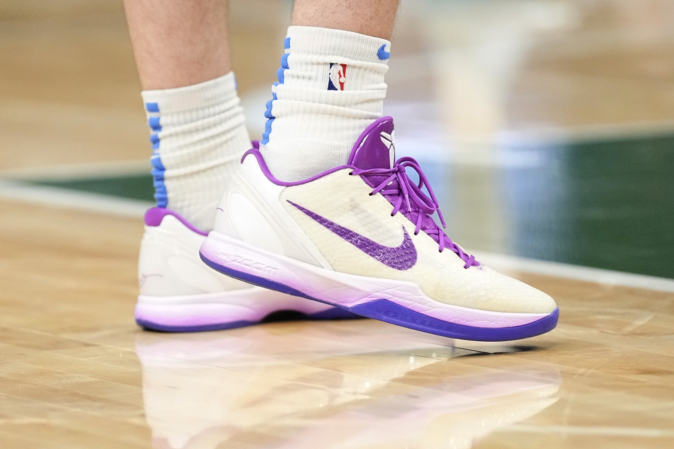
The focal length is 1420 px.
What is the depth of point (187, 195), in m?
1.298
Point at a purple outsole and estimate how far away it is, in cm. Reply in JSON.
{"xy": [409, 315], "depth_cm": 117.9}
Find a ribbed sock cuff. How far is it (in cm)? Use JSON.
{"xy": [337, 44], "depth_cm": 117.2}
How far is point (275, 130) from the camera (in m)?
1.208
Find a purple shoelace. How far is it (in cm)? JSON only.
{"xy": [416, 204], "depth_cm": 121.3}
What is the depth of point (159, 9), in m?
1.274
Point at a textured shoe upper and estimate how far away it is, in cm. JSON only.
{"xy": [394, 230], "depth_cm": 118.9}
